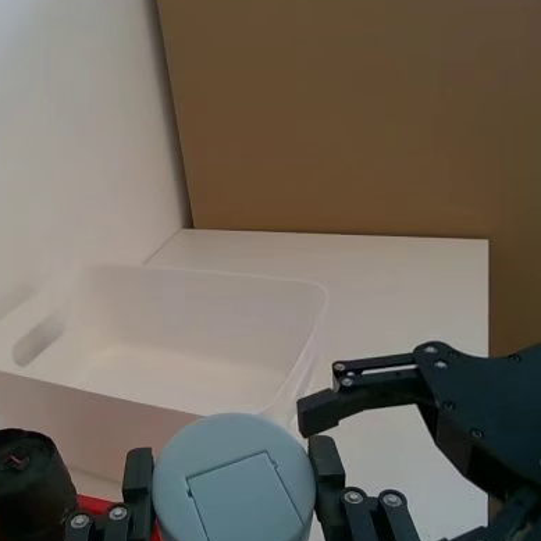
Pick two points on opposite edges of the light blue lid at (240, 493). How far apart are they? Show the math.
Actual size ≈ 4.8 cm
Edges: (153, 500), (313, 489)
Size in pixels = √((313 − 153)² + (500 − 489)²) = 160 px
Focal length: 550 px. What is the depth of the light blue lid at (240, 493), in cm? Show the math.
Distance from the camera = focal length × actual size ÷ size in pixels = 550 × 4.8 ÷ 160 = 16.5 cm
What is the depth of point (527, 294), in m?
0.791
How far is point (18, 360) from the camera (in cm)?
55.6
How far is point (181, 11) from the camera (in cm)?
79.2
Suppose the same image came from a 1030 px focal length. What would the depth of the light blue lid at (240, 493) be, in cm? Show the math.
Distance from the camera = focal length × actual size ÷ size in pixels = 1030 × 4.8 ÷ 160 = 30.9 cm
